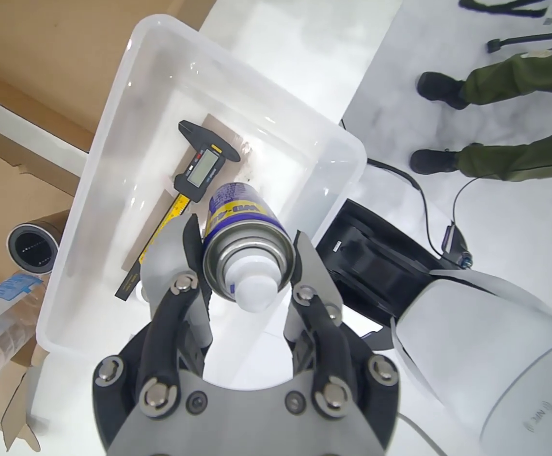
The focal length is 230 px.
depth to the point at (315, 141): 0.282 metres
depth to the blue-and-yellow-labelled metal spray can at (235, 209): 0.119 metres
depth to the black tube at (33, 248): 0.188 metres
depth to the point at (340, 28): 0.260 metres
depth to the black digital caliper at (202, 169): 0.249 metres
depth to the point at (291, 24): 0.249 metres
